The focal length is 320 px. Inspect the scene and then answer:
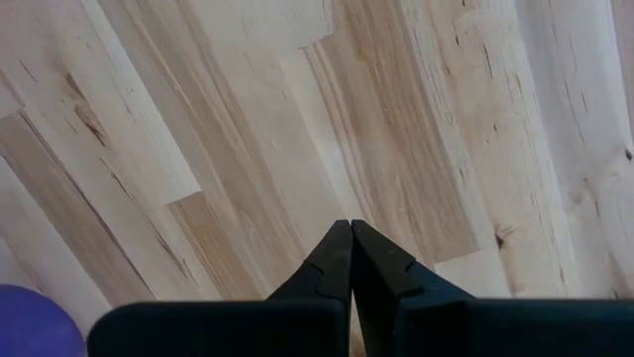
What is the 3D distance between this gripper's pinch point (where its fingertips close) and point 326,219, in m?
0.12

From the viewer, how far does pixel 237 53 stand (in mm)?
198

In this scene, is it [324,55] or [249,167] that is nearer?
[324,55]

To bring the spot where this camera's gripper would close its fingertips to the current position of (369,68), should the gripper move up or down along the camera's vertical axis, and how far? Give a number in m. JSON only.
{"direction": "up", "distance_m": 0.085}

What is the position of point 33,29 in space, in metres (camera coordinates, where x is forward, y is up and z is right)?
(0.205, 0.096, -0.187)

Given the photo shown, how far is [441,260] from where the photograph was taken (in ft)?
0.75

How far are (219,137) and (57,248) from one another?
0.17m

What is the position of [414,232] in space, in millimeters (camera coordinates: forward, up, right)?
(224, -37, 64)

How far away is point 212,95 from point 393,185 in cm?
13.3

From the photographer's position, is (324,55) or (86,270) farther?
(86,270)

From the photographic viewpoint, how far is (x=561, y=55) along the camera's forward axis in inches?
7.10

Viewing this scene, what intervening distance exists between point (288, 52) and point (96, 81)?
0.13 m

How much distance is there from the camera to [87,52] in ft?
0.68

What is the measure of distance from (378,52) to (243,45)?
8.2cm

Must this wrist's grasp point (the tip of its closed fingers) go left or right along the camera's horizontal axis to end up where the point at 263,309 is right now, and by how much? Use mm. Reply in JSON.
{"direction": "left", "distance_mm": 17}

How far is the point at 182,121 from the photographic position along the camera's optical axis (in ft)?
0.71

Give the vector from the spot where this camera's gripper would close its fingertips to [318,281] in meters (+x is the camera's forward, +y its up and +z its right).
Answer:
(-0.044, -0.002, -0.011)

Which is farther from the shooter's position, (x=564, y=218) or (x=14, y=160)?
(x=14, y=160)

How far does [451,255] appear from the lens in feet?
0.74

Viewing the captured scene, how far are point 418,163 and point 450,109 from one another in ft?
0.12

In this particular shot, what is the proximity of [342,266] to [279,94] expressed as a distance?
154mm

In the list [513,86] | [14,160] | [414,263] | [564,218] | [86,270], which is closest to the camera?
[414,263]

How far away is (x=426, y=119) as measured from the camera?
19.9cm

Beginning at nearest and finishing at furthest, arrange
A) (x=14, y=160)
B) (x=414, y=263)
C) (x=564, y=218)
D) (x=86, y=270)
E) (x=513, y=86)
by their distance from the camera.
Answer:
1. (x=414, y=263)
2. (x=513, y=86)
3. (x=564, y=218)
4. (x=14, y=160)
5. (x=86, y=270)

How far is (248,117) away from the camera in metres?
0.21

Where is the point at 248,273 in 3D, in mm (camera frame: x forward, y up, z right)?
(249, -73, -58)

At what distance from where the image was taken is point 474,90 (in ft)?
0.63
